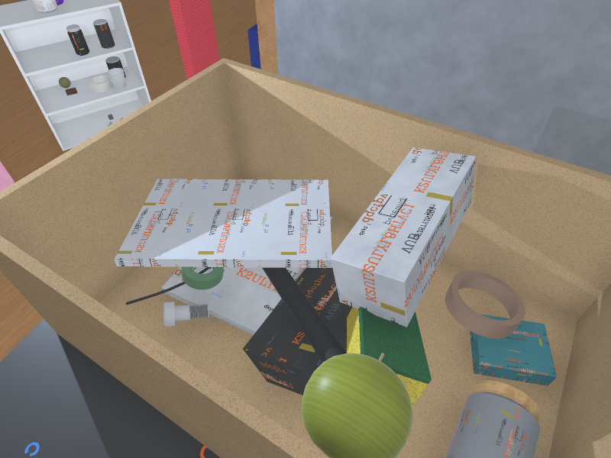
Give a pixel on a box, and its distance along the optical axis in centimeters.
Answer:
(515, 354), 50.2 centimeters

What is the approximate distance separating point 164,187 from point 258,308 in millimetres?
201

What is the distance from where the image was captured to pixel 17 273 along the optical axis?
0.401 metres

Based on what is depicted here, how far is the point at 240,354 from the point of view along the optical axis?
1.748 feet

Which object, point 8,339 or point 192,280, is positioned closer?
point 192,280

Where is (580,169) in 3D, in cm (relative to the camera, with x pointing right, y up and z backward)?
(29.3, 6.3, -44.2)

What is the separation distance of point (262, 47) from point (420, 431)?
58.08 inches

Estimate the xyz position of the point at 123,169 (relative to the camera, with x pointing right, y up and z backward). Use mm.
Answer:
(-234, 77, -533)

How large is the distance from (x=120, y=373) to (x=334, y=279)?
26.6 centimetres

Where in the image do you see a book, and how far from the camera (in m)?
(231, 224), 0.465 m

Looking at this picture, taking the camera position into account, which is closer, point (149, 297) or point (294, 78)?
point (149, 297)

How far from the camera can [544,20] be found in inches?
28.47

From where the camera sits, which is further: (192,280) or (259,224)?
(192,280)

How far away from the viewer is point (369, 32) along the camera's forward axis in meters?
0.863

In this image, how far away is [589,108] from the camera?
31.01 inches

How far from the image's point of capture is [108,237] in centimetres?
55.6

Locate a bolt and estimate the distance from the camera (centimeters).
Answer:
(182,313), 53.5 centimeters

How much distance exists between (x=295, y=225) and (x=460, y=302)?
22.8 centimetres

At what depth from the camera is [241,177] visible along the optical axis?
30.38 inches

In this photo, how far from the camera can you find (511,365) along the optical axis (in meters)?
0.493
